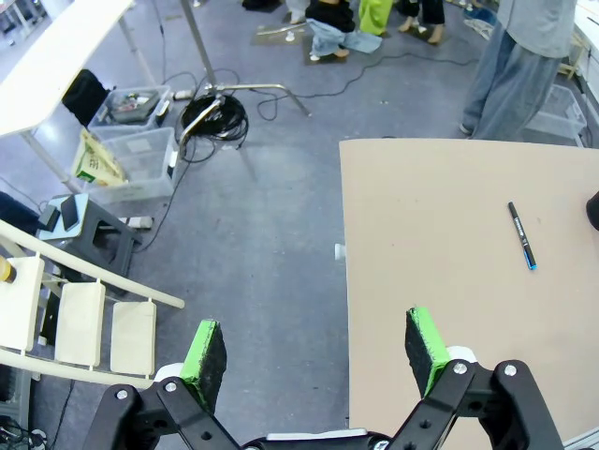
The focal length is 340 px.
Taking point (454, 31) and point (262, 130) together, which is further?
point (454, 31)

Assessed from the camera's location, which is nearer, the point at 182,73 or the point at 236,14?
the point at 182,73

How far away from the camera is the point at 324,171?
1681 millimetres

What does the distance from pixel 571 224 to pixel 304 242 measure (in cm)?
112.7

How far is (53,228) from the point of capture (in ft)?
3.741

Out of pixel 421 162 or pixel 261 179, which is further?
pixel 261 179

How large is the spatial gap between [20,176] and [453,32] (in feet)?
11.754

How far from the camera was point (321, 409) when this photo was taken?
1.184 m

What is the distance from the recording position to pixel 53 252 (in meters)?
0.895

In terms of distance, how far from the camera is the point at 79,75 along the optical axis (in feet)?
5.811

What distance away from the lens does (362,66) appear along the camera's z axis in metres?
2.029

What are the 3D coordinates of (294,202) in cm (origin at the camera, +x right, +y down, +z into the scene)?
(-2.3, -12.8, 161.1)

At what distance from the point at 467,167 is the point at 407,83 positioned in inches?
63.01

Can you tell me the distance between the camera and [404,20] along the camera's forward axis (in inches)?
90.08

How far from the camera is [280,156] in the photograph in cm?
174.9

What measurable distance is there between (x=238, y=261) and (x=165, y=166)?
2.074 feet

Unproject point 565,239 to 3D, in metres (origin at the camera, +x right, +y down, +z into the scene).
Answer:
(0.501, 0.018, 0.498)
